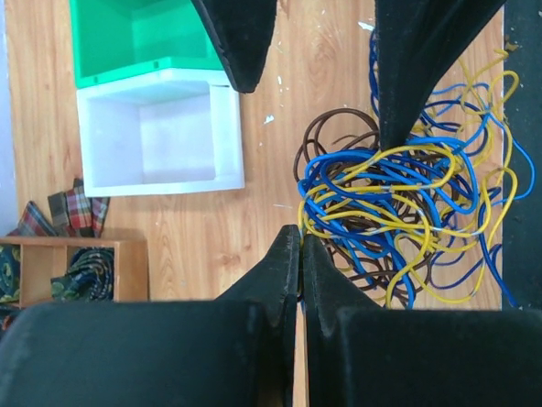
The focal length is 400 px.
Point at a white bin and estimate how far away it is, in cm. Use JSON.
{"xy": [157, 117], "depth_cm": 49.1}
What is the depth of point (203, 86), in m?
0.416
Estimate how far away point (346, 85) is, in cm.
38.5
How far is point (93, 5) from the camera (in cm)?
44.9
